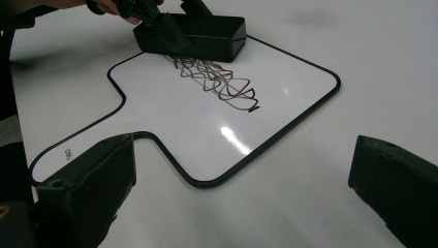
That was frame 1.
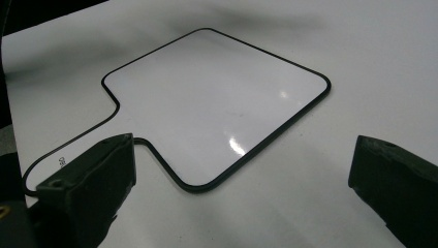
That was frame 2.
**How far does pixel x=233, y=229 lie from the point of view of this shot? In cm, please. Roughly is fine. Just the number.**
13

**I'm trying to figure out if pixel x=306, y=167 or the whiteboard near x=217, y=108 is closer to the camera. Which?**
pixel x=306, y=167

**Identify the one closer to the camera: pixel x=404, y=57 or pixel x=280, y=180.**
pixel x=280, y=180

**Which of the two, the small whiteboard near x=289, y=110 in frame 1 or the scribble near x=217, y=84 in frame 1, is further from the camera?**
scribble

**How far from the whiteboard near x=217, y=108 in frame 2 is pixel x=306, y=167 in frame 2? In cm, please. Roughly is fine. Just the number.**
9

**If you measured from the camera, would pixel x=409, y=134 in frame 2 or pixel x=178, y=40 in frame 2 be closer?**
pixel x=409, y=134 in frame 2

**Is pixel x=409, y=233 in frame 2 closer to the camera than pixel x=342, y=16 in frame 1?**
Yes

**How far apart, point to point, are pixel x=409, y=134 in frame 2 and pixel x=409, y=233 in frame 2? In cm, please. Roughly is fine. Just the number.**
13

